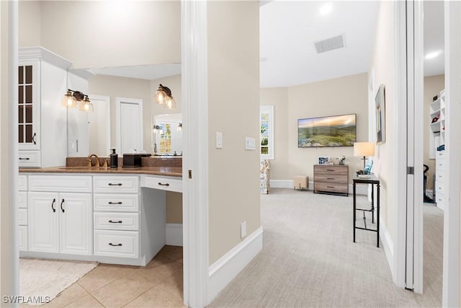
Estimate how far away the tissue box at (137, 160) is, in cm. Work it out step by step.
Edges: (122, 155), (151, 155)
True size ≈ 31.4 cm
Apparent size = 151 - 122 = 29 px
Focal length ≈ 230 px
Distance from the camera = focal length × true size / apparent size = 230 × 31.4 / 29 = 249.0 cm
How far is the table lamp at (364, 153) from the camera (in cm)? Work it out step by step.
Edges: (364, 142), (364, 167)
True size ≈ 35.8 cm
Apparent size = 167 - 142 = 25 px
Distance from the camera = focal length × true size / apparent size = 230 × 35.8 / 25 = 329.4 cm
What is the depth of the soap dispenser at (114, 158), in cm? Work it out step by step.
Edges: (113, 148), (113, 167)
True size ≈ 22.2 cm
Apparent size = 167 - 148 = 19 px
Distance from the camera = focal length × true size / apparent size = 230 × 22.2 / 19 = 268.7 cm
